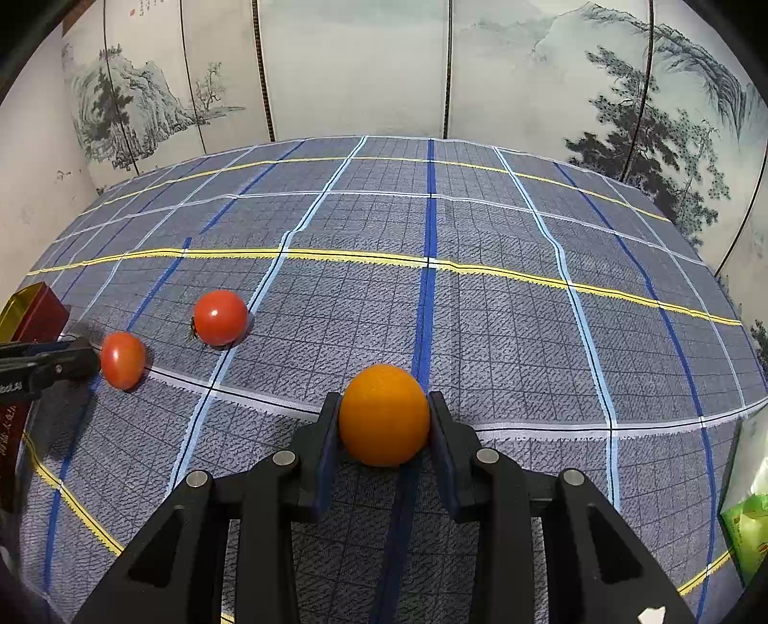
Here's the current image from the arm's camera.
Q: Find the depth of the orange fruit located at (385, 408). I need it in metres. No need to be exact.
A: I'd estimate 0.09 m.
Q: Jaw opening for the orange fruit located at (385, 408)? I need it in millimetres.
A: That'd be about 31 mm.
